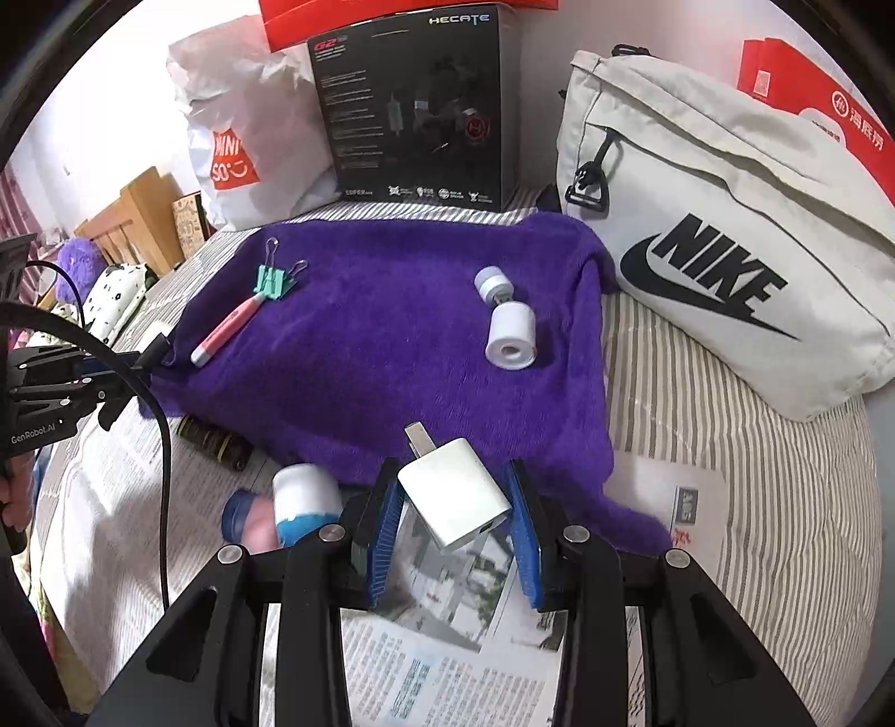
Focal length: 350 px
If the image is read out row by row starting from the top, is the white cylinder seen at <510, 349> reached after the white plug adapter?
Answer: no
Does the white plug adapter fail to be nearer the camera than the white cylinder seen at <510, 349>?
Answer: no
Does the white cylinder seen at <510, 349> fall short of being as close to the camera as the white plug adapter?
Answer: yes
